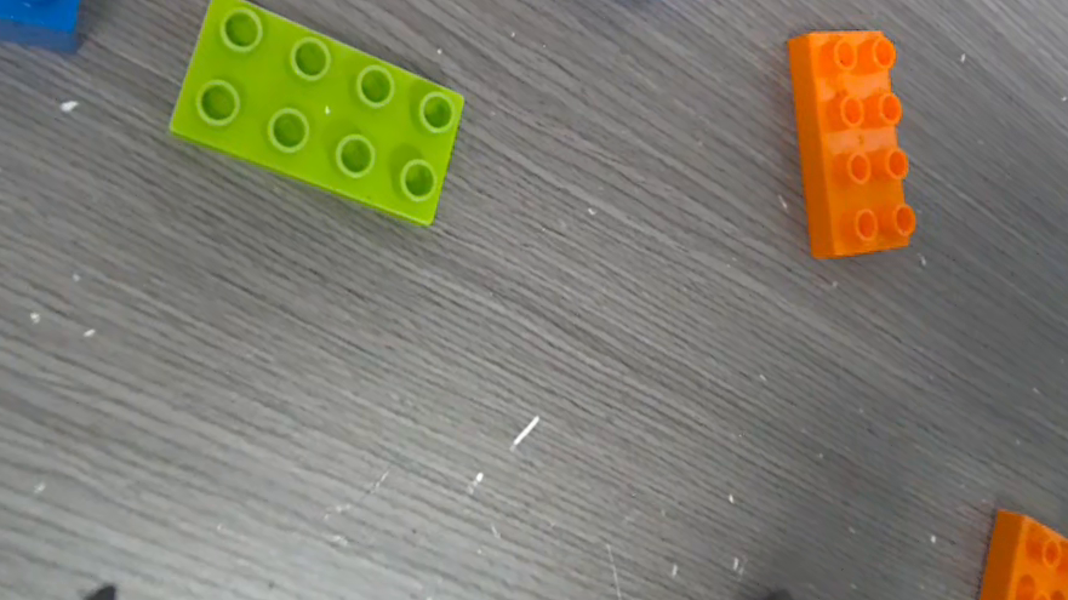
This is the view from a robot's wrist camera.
**Question:** To slide the narrow orange brick @ x=852, y=146 away from the centre of the photo, which side of it should you push on, left or right?
**Answer:** left

**Question:** If I poke the narrow orange brick @ x=852, y=146 on its left side, will it slide toward the centre of the photo?
**Answer:** no

